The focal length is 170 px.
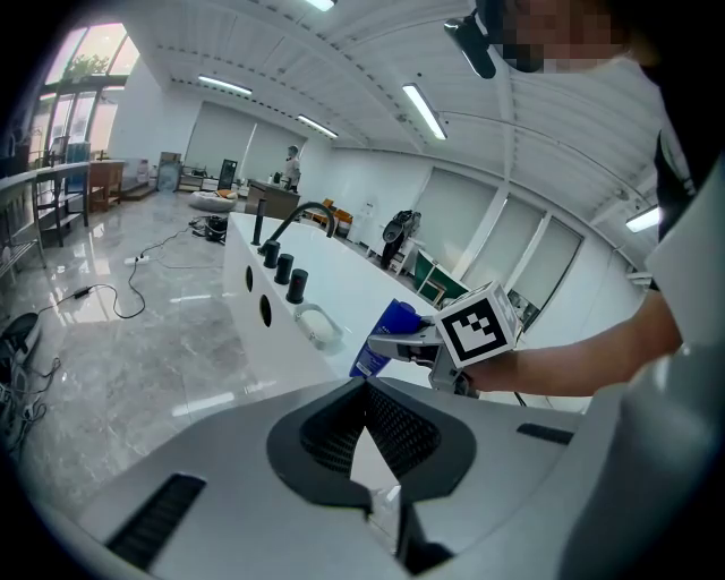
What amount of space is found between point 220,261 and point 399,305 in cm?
184.3

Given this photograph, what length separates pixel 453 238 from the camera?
323.1 cm

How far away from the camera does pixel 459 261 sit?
317.2 centimetres

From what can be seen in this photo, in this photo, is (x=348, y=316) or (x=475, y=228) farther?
(x=475, y=228)

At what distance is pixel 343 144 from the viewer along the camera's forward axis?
4.555 m

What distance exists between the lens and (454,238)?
3.217 m

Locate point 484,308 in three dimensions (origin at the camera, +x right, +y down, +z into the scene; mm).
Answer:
(114, 17, 139)

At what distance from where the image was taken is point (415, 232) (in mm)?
3607

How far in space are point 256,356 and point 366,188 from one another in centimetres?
487.7

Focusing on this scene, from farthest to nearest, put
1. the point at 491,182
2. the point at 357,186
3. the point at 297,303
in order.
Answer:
1. the point at 357,186
2. the point at 491,182
3. the point at 297,303

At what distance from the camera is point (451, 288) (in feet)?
9.033

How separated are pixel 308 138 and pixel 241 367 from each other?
255.30 inches

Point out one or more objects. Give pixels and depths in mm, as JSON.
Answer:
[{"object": "bottle", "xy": [392, 318], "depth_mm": 257}]

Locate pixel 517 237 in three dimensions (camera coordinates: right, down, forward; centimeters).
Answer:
(289.3, -100.2, 246.8)

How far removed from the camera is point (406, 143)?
331.1 cm

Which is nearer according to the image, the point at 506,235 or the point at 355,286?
the point at 355,286

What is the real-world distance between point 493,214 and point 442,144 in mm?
1787

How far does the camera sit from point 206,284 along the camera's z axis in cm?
106.0
